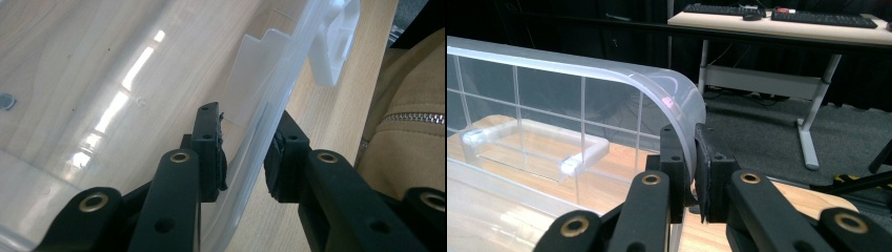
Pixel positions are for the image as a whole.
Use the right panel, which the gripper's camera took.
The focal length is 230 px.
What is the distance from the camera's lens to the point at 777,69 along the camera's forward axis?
5.646 feet

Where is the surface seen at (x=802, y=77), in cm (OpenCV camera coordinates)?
(84.3, -30.9, 143.8)

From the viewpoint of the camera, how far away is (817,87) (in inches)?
56.60

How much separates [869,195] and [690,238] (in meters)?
1.301

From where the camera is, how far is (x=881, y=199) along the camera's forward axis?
1134mm

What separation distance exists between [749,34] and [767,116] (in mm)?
991

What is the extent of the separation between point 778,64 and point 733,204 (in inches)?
73.57

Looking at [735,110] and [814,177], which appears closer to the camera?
[814,177]

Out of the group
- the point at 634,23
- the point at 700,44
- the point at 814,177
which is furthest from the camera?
the point at 700,44

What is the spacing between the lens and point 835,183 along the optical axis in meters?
1.229

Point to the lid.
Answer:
(605, 84)

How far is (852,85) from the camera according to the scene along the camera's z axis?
5.824 feet

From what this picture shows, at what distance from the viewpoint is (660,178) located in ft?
0.232

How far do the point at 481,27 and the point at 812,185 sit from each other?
75.39 inches

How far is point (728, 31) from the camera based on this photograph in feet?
3.070

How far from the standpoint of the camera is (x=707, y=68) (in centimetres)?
158.3

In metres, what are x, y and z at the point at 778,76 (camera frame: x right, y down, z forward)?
(0.709, -0.324, 1.479)
